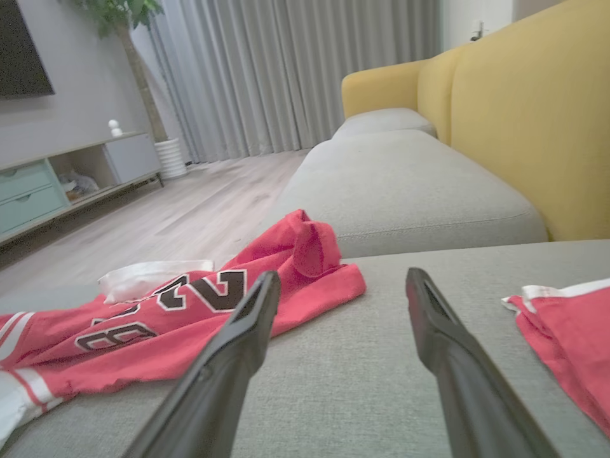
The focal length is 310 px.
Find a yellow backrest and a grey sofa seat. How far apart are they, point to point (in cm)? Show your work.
Yellow backrest: pixel (599, 90), depth ≈ 42.9 cm
Grey sofa seat: pixel (406, 198), depth ≈ 60.9 cm
Gap across the image ≈ 26.8 cm
Depth gap = 60.9 - 42.9 = 18.0 cm
Straight-line distance = sqrt(gap across the image^2 + depth gap^2) = sqrt(26.8^2 + 18.0^2) = 32.3 cm
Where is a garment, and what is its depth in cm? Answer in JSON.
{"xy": [51, 355], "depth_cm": 26.5}
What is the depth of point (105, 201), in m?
2.662
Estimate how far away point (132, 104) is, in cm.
295.5
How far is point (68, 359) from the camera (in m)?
0.275
